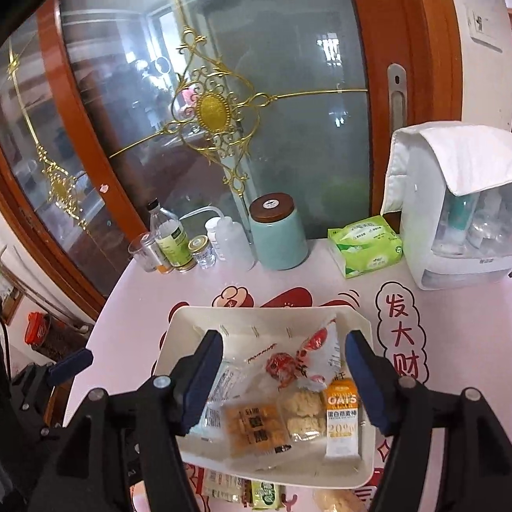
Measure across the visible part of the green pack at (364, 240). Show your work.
True size: about 10.1 cm
Opposite edges: (359, 221), (373, 270)
Apparent size = sqrt((373 - 359)^2 + (270 - 221)^2) = 51 px
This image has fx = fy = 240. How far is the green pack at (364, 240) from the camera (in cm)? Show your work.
Depth = focal length * true size / apparent size = 240 * 10.1 / 51 = 47.5 cm
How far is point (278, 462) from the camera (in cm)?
23.8
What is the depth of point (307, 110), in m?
0.377
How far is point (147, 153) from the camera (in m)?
0.443
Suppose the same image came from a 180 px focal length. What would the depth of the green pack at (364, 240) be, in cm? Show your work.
Depth = focal length * true size / apparent size = 180 * 10.1 / 51 = 35.6 cm
